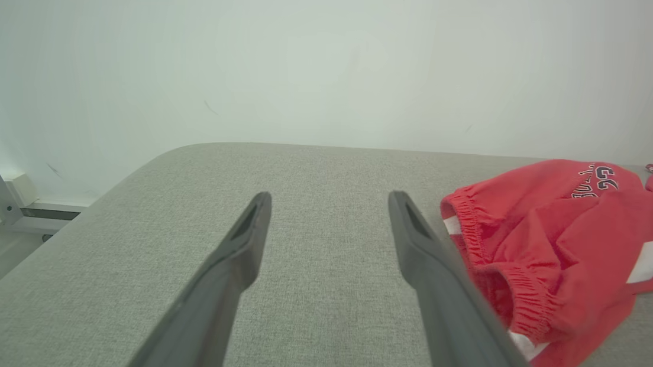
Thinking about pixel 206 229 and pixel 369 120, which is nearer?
pixel 206 229

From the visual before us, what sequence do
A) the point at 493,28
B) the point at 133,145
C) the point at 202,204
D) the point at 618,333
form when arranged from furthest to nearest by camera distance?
1. the point at 133,145
2. the point at 493,28
3. the point at 202,204
4. the point at 618,333

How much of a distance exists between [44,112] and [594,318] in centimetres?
104.8

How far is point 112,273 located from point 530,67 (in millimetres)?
788

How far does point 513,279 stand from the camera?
0.17 m

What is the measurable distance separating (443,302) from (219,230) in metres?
0.27

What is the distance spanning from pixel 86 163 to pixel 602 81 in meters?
1.27

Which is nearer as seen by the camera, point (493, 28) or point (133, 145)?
point (493, 28)

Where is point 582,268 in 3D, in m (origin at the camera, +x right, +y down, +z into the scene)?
(0.183, 0.060, 0.194)

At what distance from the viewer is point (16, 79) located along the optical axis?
64.5cm

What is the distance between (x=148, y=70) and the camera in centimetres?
62.7

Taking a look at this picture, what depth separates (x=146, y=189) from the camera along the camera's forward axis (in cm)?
37.8

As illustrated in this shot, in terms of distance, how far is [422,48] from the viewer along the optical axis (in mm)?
594

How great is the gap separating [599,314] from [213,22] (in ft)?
2.36

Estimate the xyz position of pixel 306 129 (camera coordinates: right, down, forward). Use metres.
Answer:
(-0.045, -0.129, 0.680)

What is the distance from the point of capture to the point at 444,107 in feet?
2.12

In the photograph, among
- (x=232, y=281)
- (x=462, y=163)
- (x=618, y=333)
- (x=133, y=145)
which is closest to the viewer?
(x=232, y=281)

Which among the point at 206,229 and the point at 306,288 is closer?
the point at 306,288

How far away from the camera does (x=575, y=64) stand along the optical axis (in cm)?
58.7

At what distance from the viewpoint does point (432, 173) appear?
1.332 ft

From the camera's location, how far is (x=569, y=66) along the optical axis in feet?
1.94

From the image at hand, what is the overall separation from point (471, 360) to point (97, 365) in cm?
23.7

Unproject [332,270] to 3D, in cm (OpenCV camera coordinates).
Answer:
(0.5, 7.7, 25.0)
